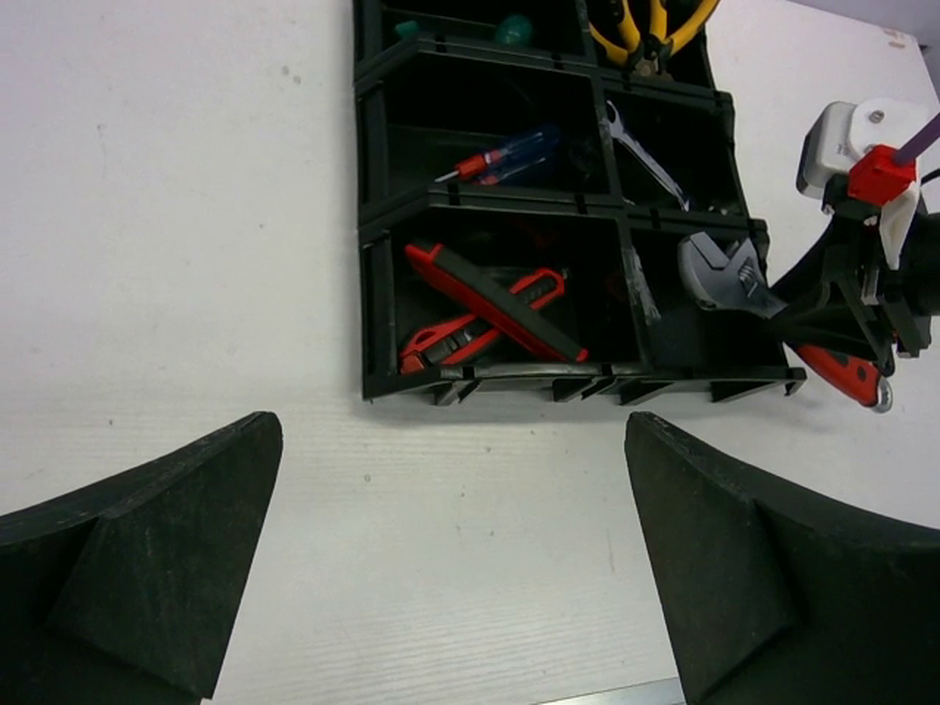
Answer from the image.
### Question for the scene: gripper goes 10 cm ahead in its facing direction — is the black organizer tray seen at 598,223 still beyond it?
Yes.

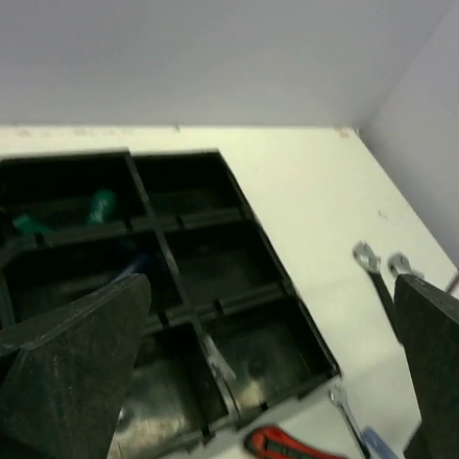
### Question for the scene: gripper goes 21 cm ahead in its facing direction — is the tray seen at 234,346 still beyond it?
No.

